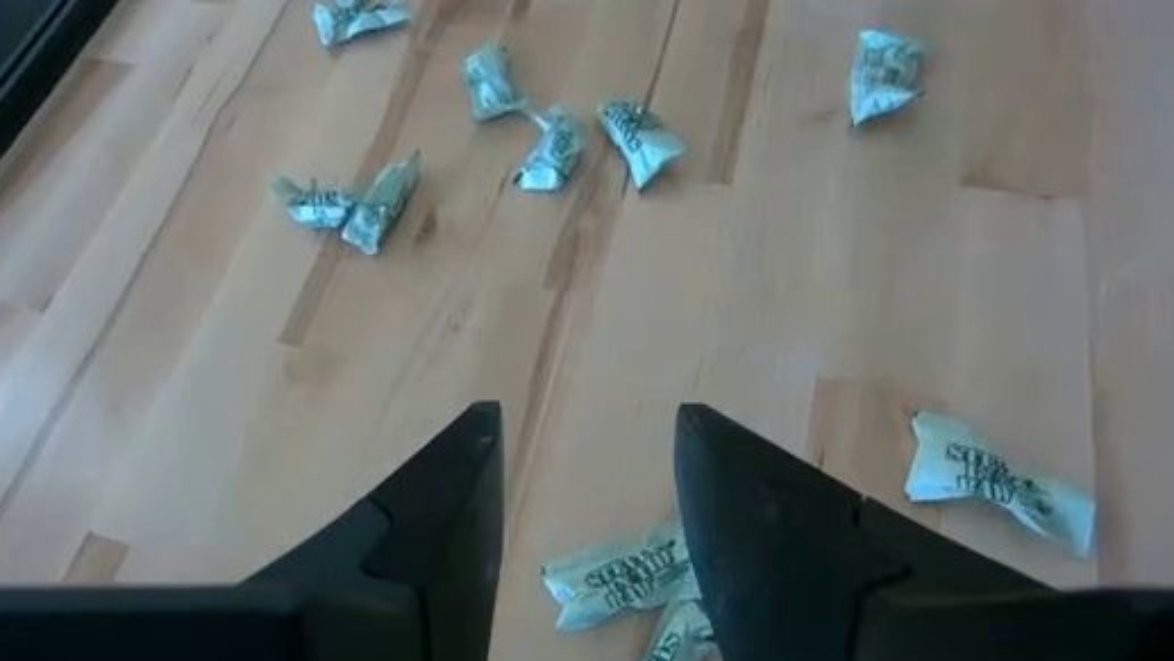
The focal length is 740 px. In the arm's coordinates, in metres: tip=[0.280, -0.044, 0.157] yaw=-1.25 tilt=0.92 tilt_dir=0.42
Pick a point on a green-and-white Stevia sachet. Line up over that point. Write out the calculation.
Green-and-white Stevia sachet: pixel (959, 469)
Spot straight below the gripper: (615, 613)
Gap right in the picture ≈ 0.111 m
Gap up in the picture ≈ 0.037 m
Picture right, in the arm's axes = (cos(yaw), sin(yaw)) = (cos(-1.25), sin(-1.25)) = (0.315, -0.949)
Picture up, in the arm's axes = (-sin(yaw), cos(yaw)) = (0.949, 0.315)
Move = gap right * picture right + gap up * picture up = 0.111 * (0.315, -0.949) + 0.037 * (0.949, 0.315) = (0.070, -0.094) m
New position = tip + move = (0.280, -0.044) + (0.070, -0.094) = (0.350, -0.138) m
Length of the move = sqrt(0.070^2 + (-0.094)^2) = 0.117 m
Lined up to begin with (within 0.02 m)? 0.117 >= 0.02, so no
